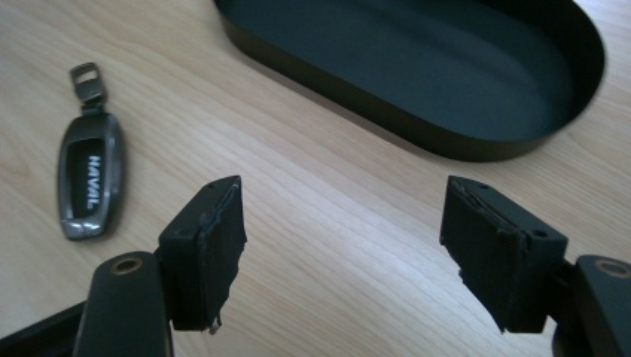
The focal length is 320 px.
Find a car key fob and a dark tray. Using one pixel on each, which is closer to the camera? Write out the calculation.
Car key fob: pixel (91, 167), depth ~ 20.5 cm
Dark tray: pixel (469, 73), depth ~ 24.2 cm
Comparison: 20.5 < 24.2
Closer to the camera: car key fob
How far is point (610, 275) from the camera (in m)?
0.060
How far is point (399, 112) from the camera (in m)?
0.203
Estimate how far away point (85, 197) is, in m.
0.199
